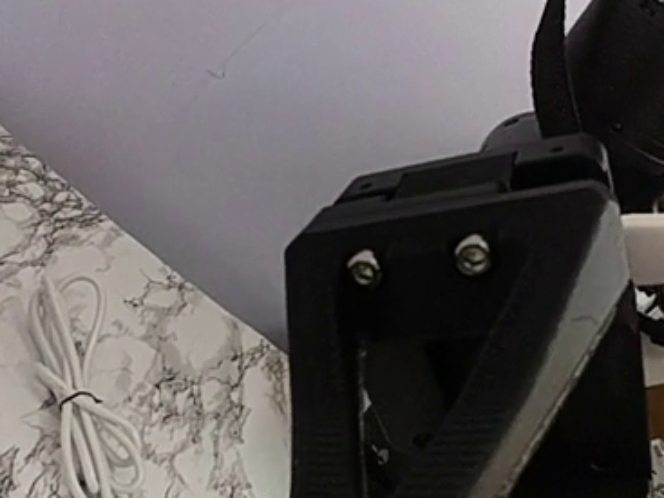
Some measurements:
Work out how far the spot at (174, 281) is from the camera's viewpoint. Approximately 24.3in
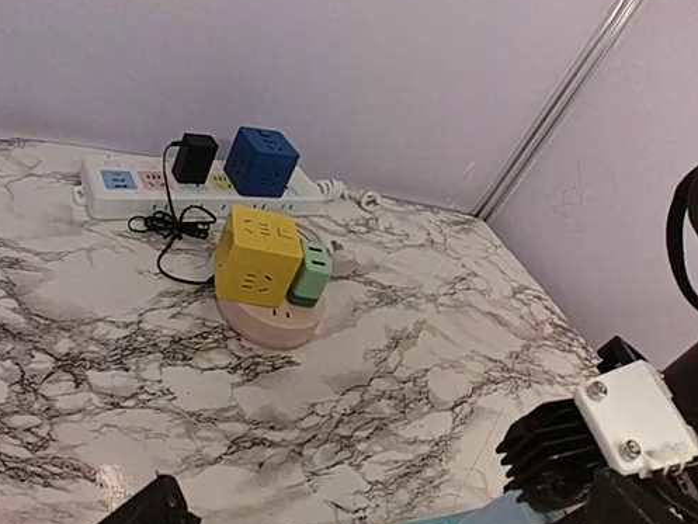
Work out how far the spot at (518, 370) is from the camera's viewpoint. Approximately 22.4in
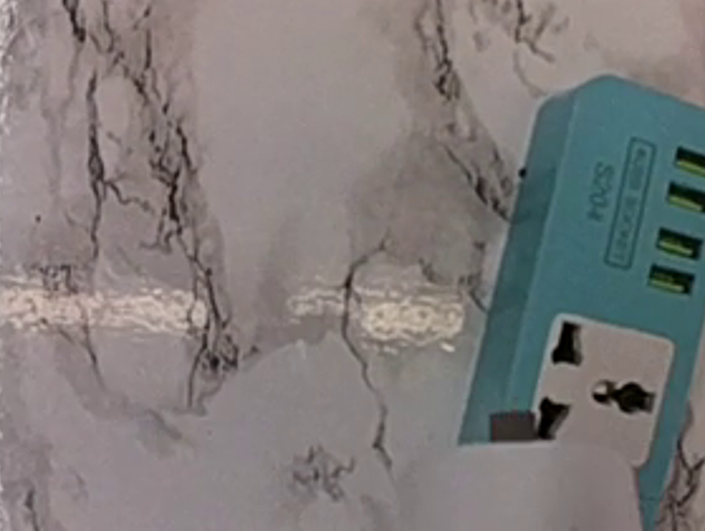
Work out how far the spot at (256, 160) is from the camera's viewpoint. Approximately 9.0in
